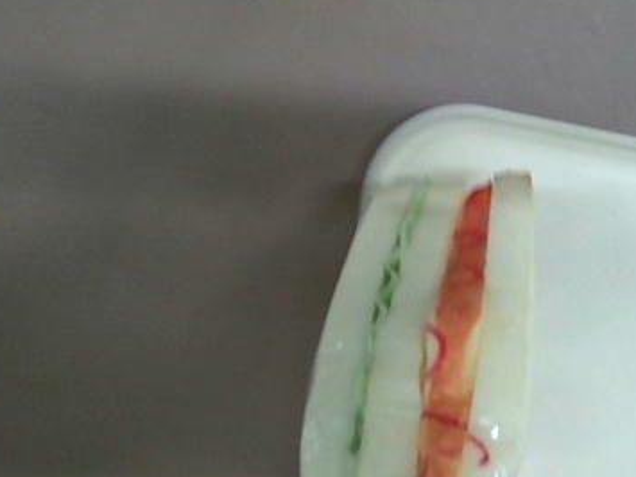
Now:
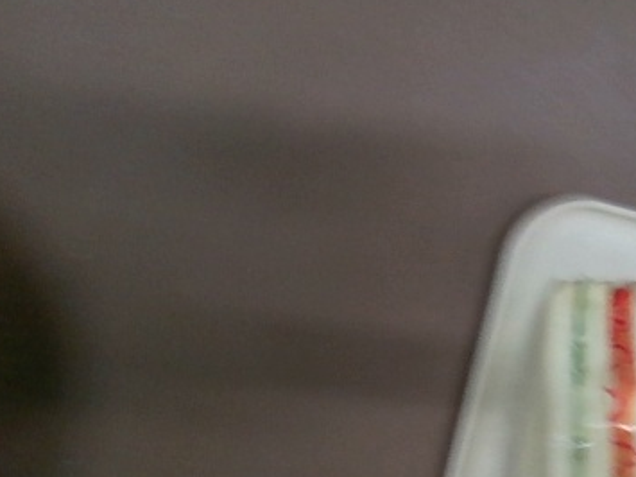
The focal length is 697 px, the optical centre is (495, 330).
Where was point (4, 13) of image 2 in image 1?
out of view
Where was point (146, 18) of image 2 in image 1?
out of view
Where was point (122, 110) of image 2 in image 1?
out of view
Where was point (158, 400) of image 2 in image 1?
out of view
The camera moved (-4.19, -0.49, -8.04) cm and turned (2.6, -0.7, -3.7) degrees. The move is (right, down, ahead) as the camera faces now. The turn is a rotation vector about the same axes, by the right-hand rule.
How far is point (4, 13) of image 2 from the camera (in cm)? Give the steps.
Same point in image 1: out of view, so can't triangulate
Depth by eye ~ 29.8 cm
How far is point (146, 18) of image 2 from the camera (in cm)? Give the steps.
Same point in image 1: out of view, so can't triangulate
Depth by eye ~ 29.8 cm
